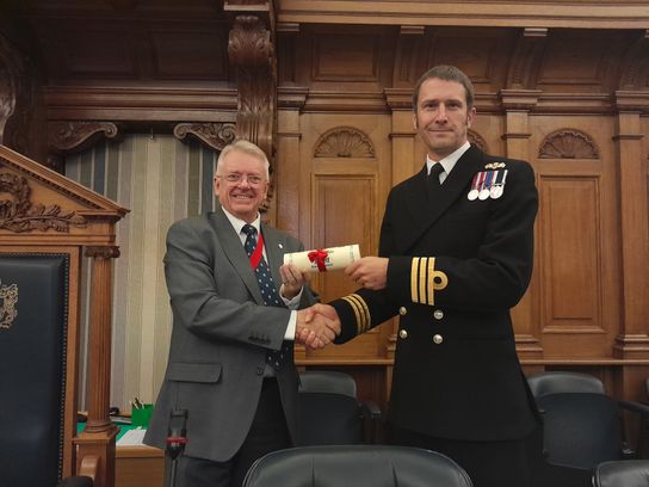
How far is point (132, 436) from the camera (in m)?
2.600
